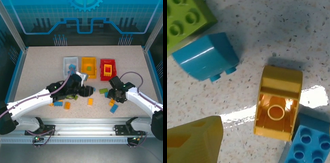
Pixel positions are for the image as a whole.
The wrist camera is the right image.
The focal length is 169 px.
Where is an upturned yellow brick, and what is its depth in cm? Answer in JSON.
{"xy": [278, 103], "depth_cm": 13.1}
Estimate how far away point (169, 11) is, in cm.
12.3
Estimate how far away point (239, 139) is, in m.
0.165
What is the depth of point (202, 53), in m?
0.116
